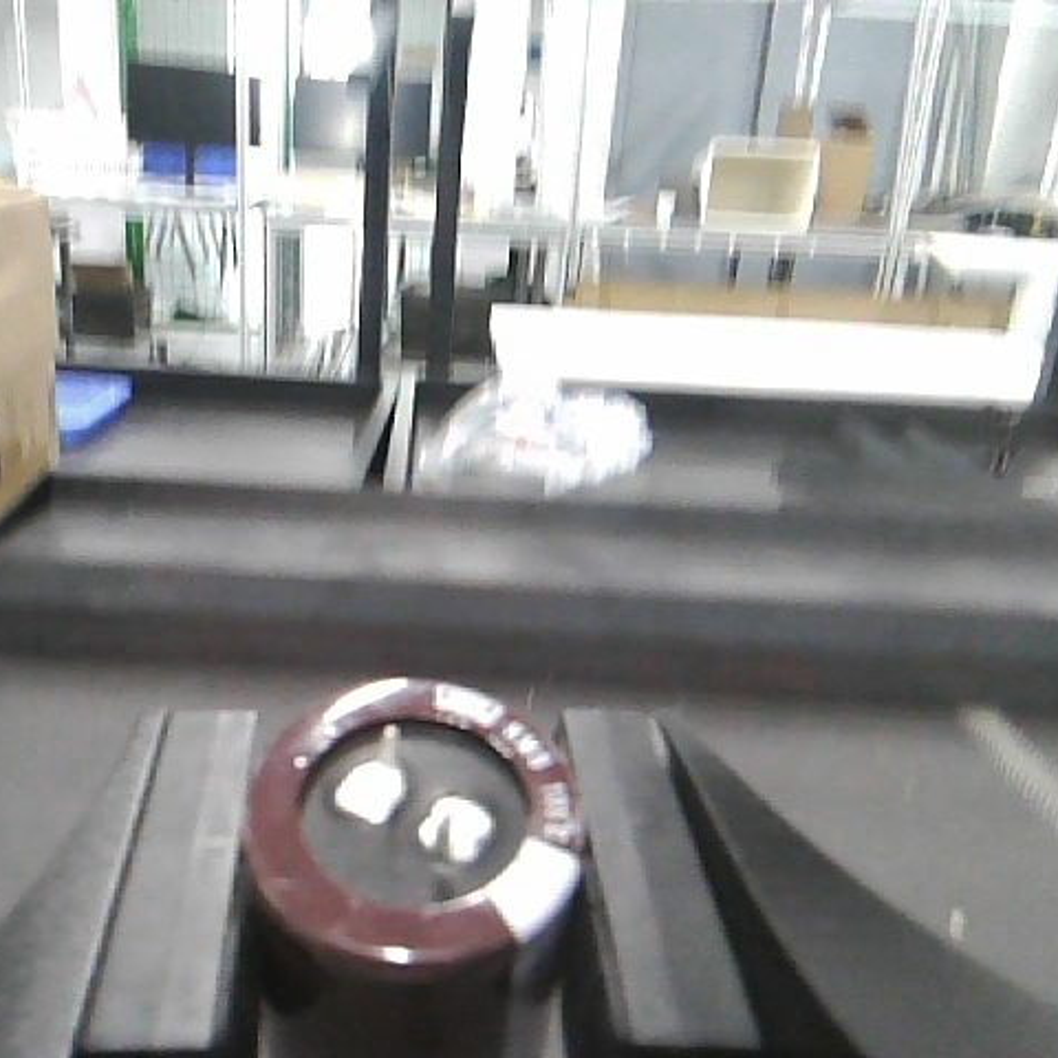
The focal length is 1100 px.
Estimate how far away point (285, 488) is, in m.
1.023
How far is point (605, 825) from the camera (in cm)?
9.0
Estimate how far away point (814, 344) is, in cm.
228.6
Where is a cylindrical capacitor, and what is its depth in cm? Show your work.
Pixel: (415, 836)
Edge pixels: (250, 868), (578, 868)
Apparent span = 578 − 250 = 328 px
Physical span ≈ 2.6 cm
Distance = focal length × physical span / apparent span = 1100 × 2.6 / 328 = 8.7 cm
